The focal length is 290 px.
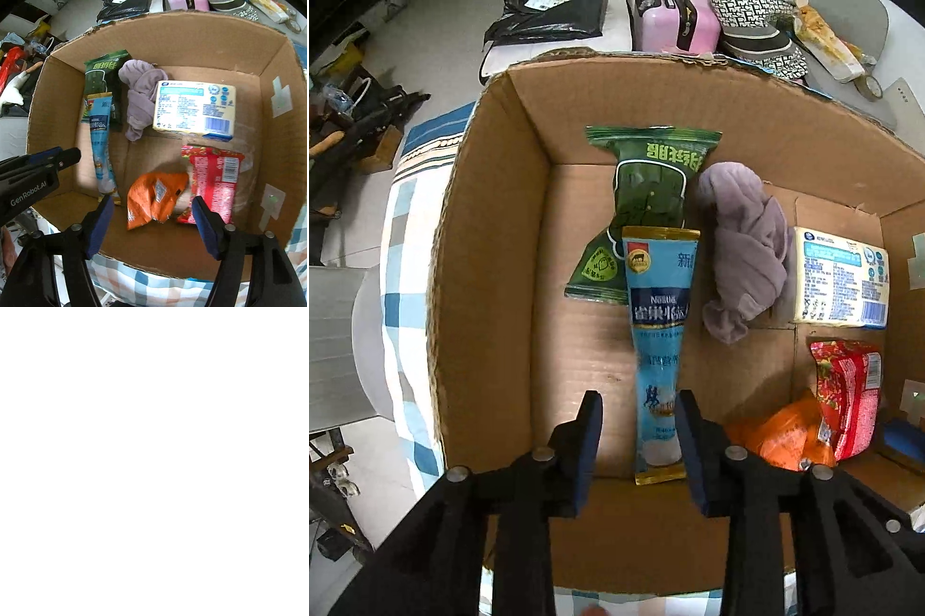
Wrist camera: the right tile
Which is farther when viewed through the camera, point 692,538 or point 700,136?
point 700,136

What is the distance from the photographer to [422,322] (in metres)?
0.205

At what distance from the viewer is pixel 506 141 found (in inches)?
5.23

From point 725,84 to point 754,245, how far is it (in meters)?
0.098

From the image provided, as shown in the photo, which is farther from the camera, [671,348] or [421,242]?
[421,242]

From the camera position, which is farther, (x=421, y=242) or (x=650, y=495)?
(x=421, y=242)

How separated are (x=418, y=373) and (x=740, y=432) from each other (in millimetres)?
264

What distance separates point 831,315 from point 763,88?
14.7 centimetres

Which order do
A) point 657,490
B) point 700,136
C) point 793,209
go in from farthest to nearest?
1. point 793,209
2. point 657,490
3. point 700,136

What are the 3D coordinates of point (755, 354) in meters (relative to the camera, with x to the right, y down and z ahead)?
(0.104, 0.034, 0.200)

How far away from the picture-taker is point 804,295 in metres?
0.156

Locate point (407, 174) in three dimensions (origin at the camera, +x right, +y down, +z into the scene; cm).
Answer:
(-21.9, -14.0, 22.0)

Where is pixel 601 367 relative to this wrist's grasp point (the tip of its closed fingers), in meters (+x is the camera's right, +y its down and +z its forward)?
(-0.020, 0.001, 0.073)

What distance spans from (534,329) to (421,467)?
20.6 cm

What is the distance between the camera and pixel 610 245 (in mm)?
168

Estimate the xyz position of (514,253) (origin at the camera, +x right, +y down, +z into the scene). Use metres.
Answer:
(-0.063, -0.033, 0.168)

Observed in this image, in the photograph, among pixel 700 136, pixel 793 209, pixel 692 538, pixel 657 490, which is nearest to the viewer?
pixel 692 538

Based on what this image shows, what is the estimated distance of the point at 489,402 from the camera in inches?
5.53

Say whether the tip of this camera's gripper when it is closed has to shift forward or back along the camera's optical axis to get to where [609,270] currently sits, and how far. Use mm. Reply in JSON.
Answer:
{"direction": "forward", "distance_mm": 47}

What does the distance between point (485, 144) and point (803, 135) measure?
184 mm

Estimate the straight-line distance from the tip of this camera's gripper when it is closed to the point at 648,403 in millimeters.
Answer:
46

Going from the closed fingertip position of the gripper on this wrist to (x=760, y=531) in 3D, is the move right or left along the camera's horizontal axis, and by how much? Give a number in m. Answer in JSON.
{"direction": "right", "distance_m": 0.021}

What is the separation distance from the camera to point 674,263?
160mm

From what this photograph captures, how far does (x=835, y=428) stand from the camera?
165 mm

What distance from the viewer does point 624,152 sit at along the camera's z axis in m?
0.149

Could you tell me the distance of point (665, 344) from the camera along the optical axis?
0.162m
